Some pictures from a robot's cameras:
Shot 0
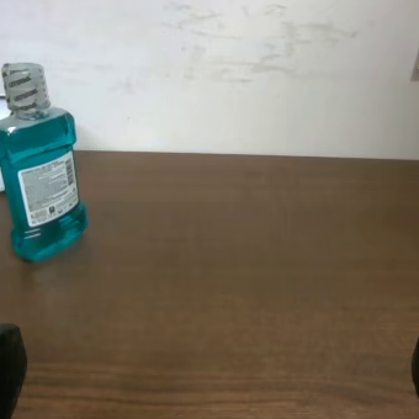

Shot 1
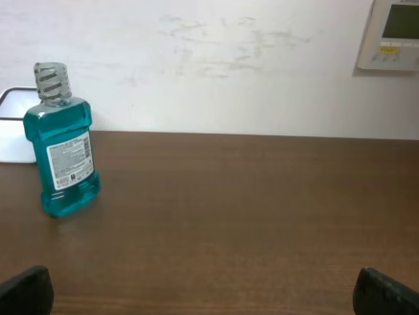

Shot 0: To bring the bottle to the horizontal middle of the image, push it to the right.
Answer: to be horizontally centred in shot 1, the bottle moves right.
